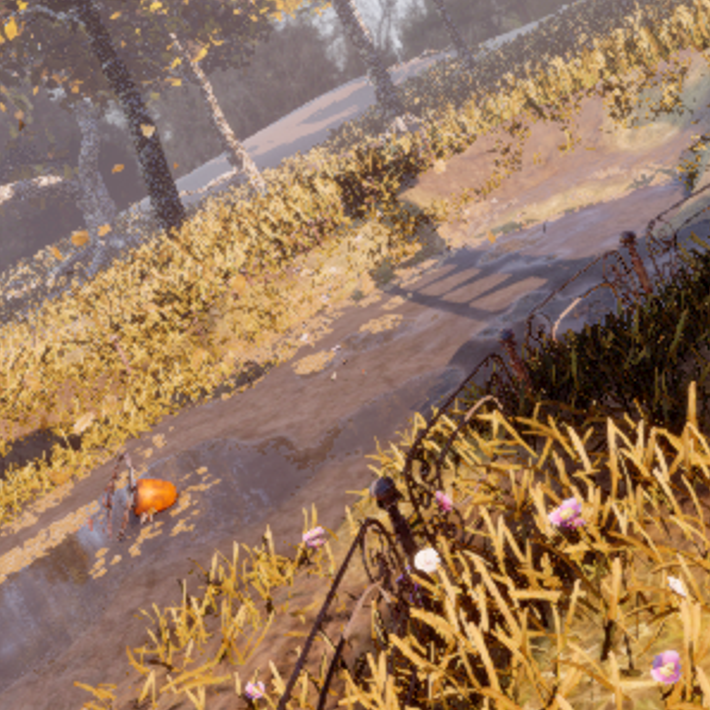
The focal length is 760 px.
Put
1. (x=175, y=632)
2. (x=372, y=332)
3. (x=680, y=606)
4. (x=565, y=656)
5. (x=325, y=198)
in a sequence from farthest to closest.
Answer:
(x=325, y=198), (x=372, y=332), (x=175, y=632), (x=565, y=656), (x=680, y=606)

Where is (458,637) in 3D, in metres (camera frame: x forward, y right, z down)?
(3.89, 0.50, 1.27)

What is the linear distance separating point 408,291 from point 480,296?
2718mm

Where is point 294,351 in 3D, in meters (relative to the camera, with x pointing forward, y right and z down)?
(14.82, -1.12, -0.19)

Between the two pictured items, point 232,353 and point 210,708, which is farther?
point 232,353

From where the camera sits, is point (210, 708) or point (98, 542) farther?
point (98, 542)

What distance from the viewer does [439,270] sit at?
620 inches

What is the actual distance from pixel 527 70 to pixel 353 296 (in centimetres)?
2814

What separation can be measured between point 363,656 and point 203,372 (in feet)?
34.5

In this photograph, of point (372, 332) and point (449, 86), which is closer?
point (372, 332)

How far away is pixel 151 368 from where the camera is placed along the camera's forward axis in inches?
677

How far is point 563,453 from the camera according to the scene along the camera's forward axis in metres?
5.38

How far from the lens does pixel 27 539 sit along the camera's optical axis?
38.0ft

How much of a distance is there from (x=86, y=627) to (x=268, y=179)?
51.4 m

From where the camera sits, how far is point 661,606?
11.0 feet

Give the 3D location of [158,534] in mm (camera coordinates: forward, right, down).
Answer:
(9593, -2250, 1966)

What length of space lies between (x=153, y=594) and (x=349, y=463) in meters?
2.33

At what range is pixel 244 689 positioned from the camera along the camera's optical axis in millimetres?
5722

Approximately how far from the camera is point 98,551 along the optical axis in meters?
9.95

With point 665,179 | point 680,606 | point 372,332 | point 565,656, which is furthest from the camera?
point 665,179

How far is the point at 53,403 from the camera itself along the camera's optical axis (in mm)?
15815

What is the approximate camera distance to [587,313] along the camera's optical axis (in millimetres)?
9860

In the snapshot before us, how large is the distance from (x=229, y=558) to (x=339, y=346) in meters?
4.97
